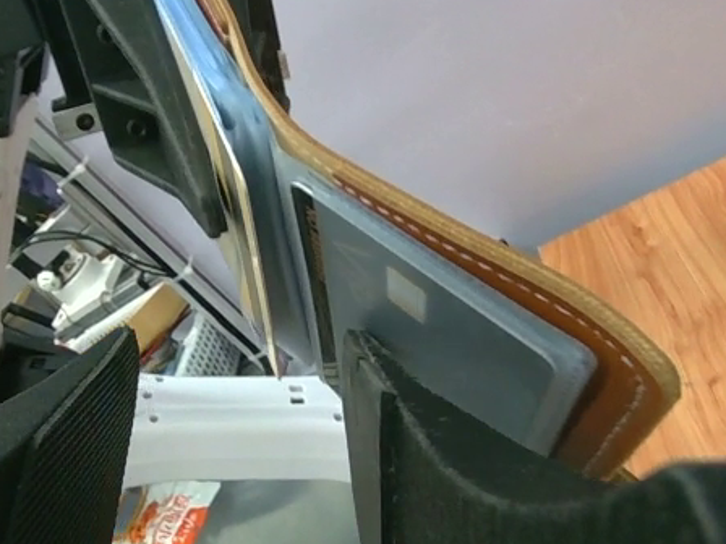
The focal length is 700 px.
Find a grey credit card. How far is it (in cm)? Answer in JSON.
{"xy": [478, 348], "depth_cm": 11.1}
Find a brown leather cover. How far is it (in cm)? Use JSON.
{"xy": [631, 394], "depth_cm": 9.5}
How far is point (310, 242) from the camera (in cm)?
13.4
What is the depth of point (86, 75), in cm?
20.7
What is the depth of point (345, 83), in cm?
63.5
